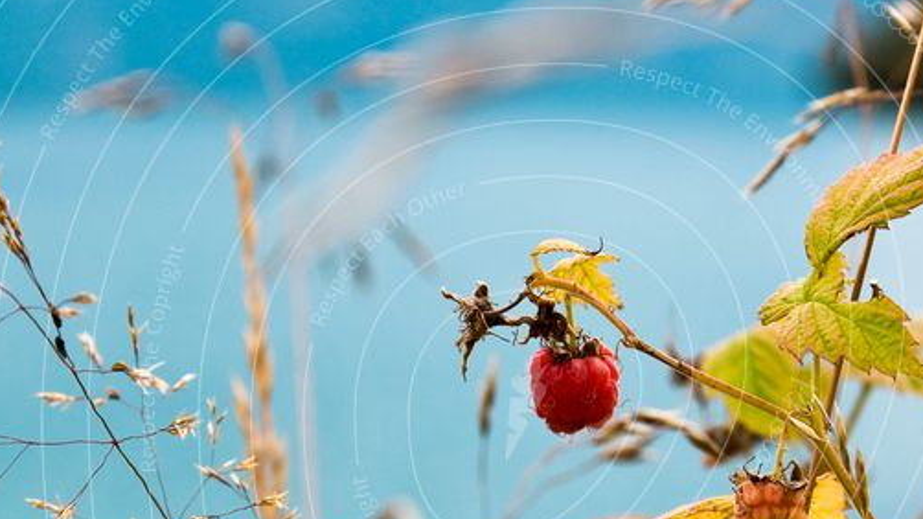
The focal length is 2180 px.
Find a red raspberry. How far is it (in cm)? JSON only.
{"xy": [574, 387], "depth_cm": 37.4}
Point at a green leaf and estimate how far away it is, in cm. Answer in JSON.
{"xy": [887, 192], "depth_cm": 37.0}
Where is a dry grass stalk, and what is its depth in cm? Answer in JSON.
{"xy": [263, 488], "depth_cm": 45.9}
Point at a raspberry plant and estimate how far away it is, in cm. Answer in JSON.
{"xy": [793, 505], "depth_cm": 36.9}
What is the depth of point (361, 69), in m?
0.49
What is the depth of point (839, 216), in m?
0.38
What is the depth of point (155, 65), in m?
0.48
